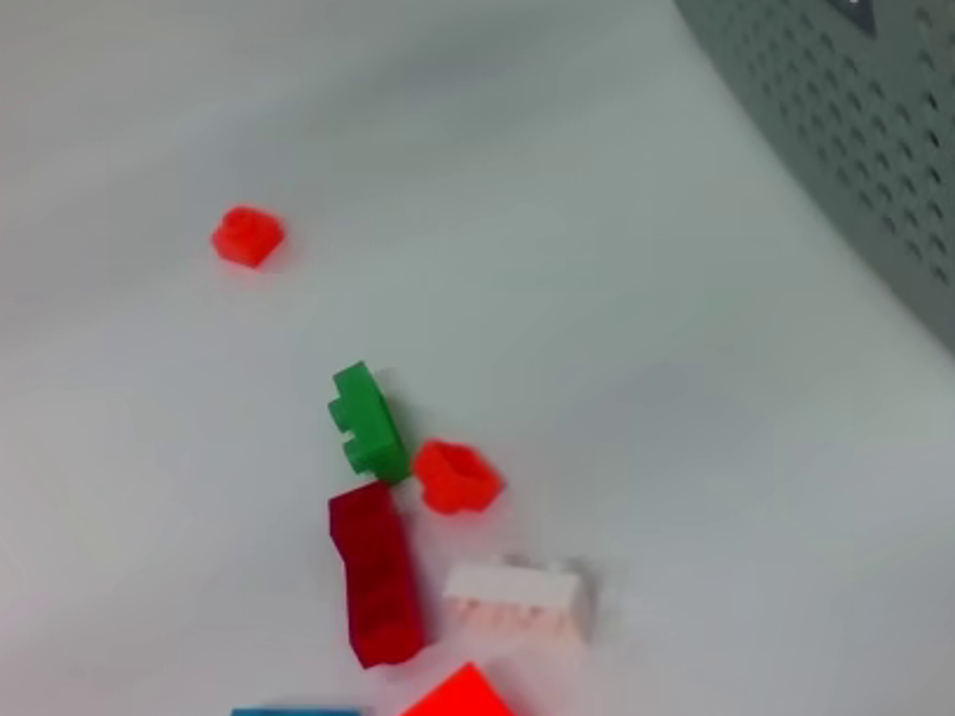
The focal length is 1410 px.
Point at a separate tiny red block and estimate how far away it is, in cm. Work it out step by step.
Pixel: (457, 478)
Opposite edges: (417, 477), (499, 477)
Span in the image = 499 - 417 = 82 px
Physical span ~ 2.0 cm
Depth = focal length * physical span / span in the image = 1410 * 2.0 / 82 = 34.4 cm
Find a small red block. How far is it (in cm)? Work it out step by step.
Pixel: (251, 232)
Opposite edges: (231, 261), (264, 212)
Span in the image = sqrt((264 - 231)**2 + (261 - 212)**2) = 59 px
Physical span ~ 1.8 cm
Depth = focal length * physical span / span in the image = 1410 * 1.8 / 59 = 43.0 cm
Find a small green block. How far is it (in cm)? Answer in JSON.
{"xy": [359, 408], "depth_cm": 36.5}
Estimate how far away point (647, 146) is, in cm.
42.4
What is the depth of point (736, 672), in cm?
30.1
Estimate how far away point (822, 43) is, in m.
0.32
